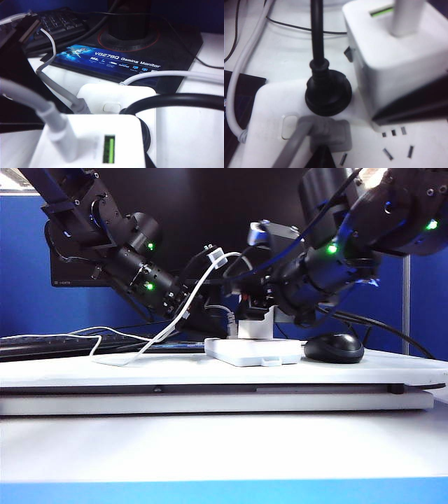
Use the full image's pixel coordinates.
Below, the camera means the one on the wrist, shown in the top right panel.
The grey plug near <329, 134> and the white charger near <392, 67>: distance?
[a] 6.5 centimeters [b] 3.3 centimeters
a
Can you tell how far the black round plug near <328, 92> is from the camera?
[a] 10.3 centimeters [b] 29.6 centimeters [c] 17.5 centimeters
a
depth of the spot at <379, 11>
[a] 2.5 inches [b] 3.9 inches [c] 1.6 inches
a
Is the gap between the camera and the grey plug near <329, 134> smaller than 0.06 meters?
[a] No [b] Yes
a
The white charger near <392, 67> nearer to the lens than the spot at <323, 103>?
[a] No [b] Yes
b
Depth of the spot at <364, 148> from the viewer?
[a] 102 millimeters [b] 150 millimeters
a
